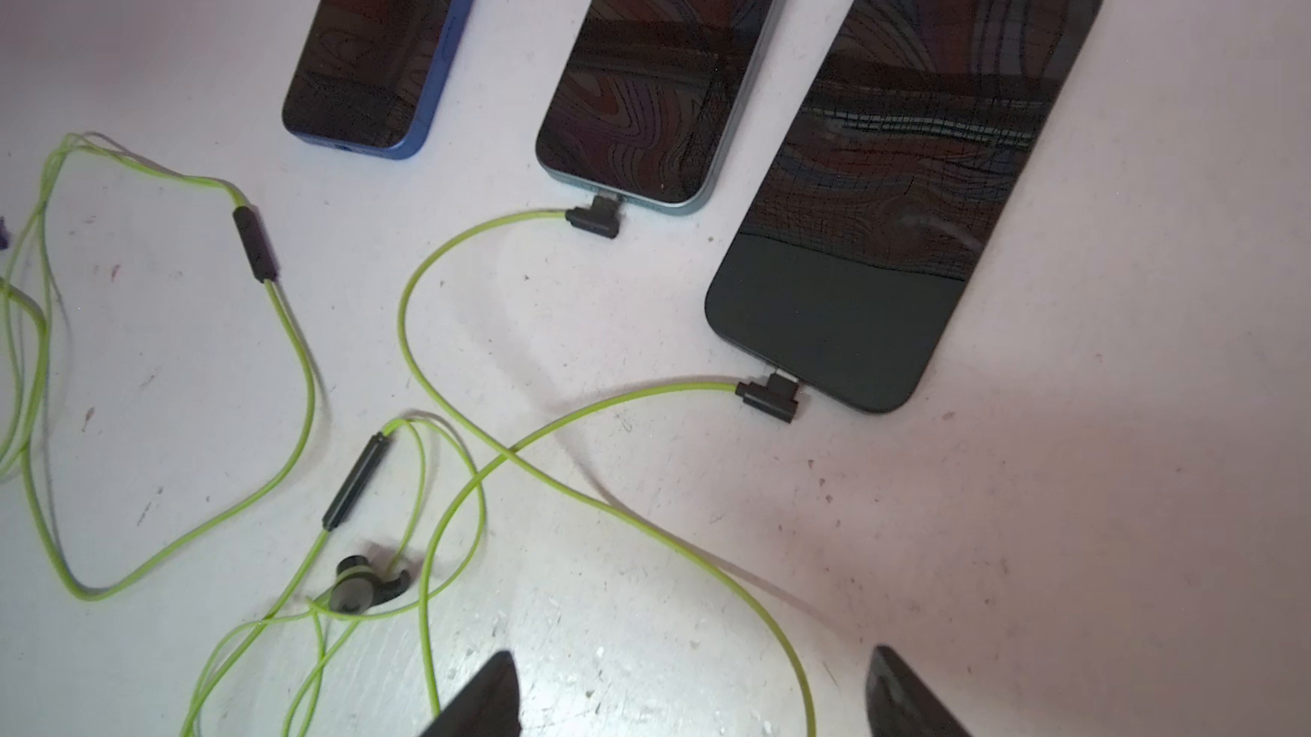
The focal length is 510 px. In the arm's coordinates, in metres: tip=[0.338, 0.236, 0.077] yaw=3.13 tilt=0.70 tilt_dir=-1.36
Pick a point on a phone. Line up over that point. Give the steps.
Phone: pixel (889, 182)
Going straight down, the gripper lands at: (736, 611)
Error right in the image ≈ 0.052 m
Error up in the image ≈ 0.127 m
Image right, in the arm's axes = (cos(yaw), sin(yaw)) = (cos(3.13), sin(3.13)) = (-1.000, 0.012)
Image up, in the arm's axes = (-sin(yaw), cos(yaw)) = (-0.012, -1.000)
Move = error right * image right + error up * image up = 0.052 * (-1.000, 0.012) + 0.127 * (-0.012, -1.000) = (-0.054, -0.126) m
New position = tip + move = (0.338, 0.236) + (-0.054, -0.126) = (0.284, 0.110) m
Length of the move = sqrt((-0.054)^2 + (-0.126)^2) = 0.137 m
Already lined up (within 0.02 m)? 0.137 >= 0.02, so no
